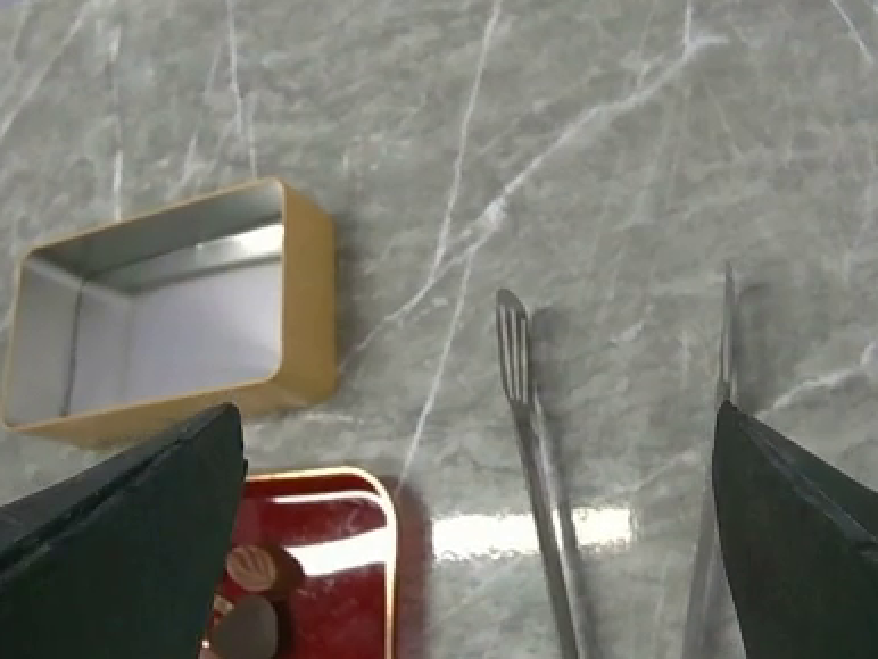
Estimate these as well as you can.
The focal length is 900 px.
Question: Judging by the image, which way, down or up, should the chocolate seen at (249,607) go to reach the tin seen at (305,289)?
Answer: Up

Question: If the fingertips moved straight toward the tray seen at (358,621) and could travel 600 millimeters, would they fall short of it?
Answer: No

Question: In this wrist camera shot, should the tin seen at (305,289) be moved to the right or to the left to line up with the gripper?
Answer: Right

Question: Tell me: which way should the gripper move sideways to line up with the chocolate seen at (249,607), left or right?
Answer: Left

